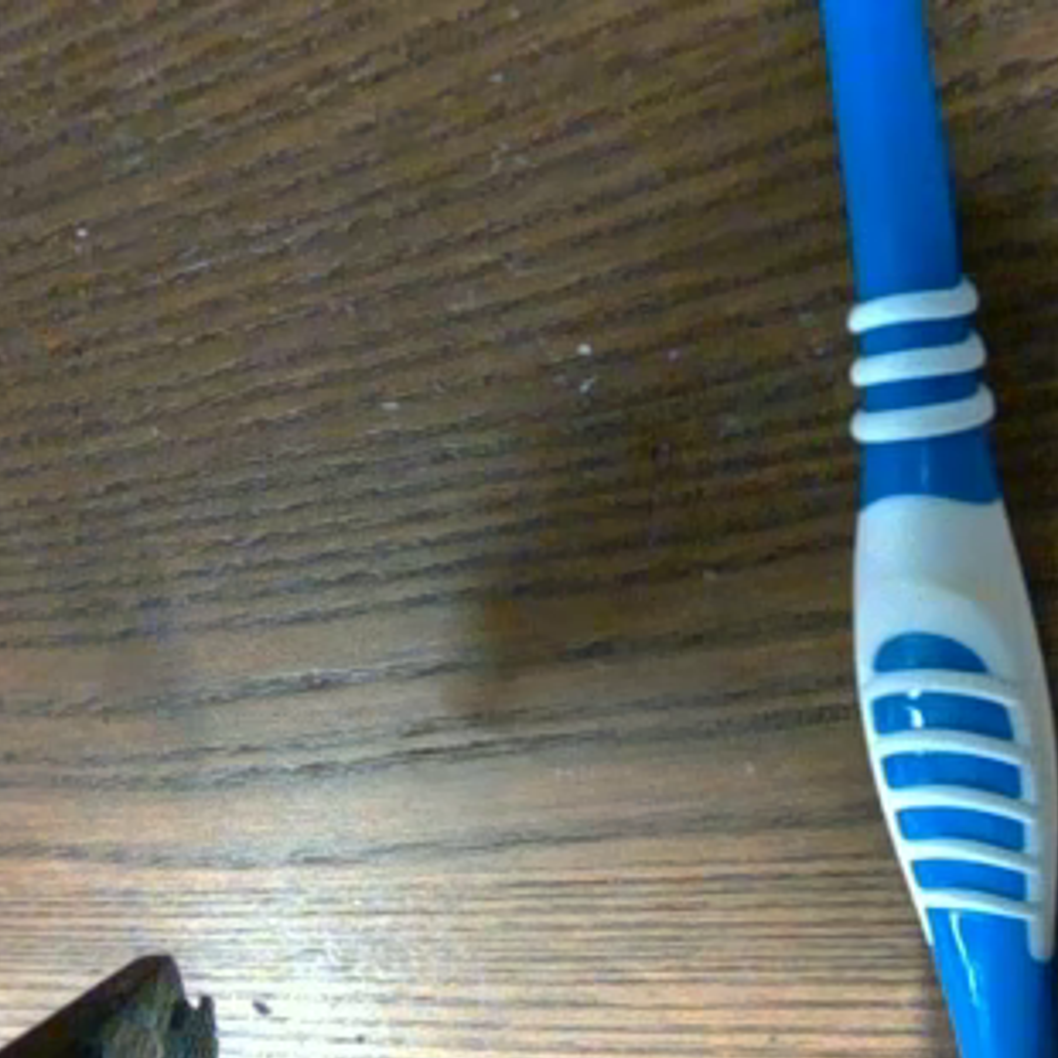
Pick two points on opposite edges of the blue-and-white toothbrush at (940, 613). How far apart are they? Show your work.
True size ≈ 1.2 cm
Edges: (855, 628), (1027, 599)
Size in pixels = √((1027 − 855)² + (628 − 599)²) = 174 px
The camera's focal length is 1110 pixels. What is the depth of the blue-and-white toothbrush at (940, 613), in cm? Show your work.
Distance from the camera = focal length × true size / size in pixels = 1110 × 1.2 / 174 = 7.7 cm
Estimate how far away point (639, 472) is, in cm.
9.0
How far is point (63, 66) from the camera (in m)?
0.091
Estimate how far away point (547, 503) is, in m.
0.093
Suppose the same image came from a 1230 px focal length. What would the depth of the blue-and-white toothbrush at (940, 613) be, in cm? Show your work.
Distance from the camera = focal length × true size / size in pixels = 1230 × 1.2 / 174 = 8.5 cm
